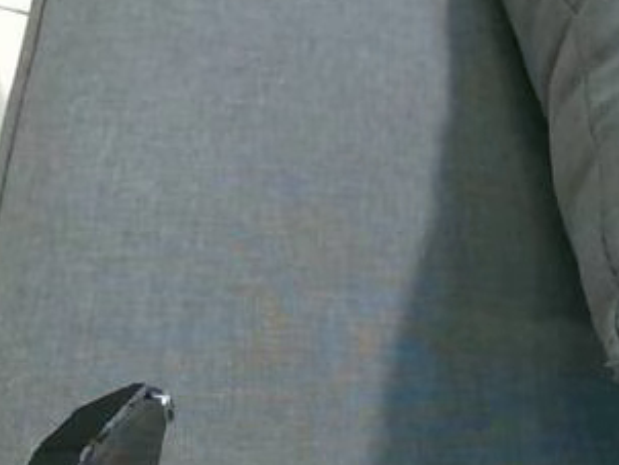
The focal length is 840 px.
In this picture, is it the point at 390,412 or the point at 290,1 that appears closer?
the point at 390,412

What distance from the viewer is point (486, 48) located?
0.400 m

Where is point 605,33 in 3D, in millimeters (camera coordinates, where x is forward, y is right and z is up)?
(298, 105, 70)

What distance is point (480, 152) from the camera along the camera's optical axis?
0.352m

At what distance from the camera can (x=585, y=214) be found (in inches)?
10.34

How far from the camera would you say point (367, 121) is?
0.351 m

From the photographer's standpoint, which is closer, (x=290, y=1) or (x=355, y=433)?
(x=355, y=433)

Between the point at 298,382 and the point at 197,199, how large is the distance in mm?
80

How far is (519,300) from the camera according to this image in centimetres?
30.7

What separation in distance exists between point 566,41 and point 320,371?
6.24 inches

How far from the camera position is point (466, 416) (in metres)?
0.274

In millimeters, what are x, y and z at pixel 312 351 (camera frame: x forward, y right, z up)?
(281, 1, -41)

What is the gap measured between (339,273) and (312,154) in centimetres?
5.6

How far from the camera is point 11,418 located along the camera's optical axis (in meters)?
0.254

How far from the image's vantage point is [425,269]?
30.8 centimetres

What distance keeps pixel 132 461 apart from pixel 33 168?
0.235 m

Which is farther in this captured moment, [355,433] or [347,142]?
[347,142]

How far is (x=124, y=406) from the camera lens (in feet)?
0.319

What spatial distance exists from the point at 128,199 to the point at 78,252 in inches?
1.08

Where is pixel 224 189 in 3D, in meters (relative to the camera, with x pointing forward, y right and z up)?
(0.315, -0.031, 0.015)

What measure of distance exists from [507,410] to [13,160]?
20.0cm
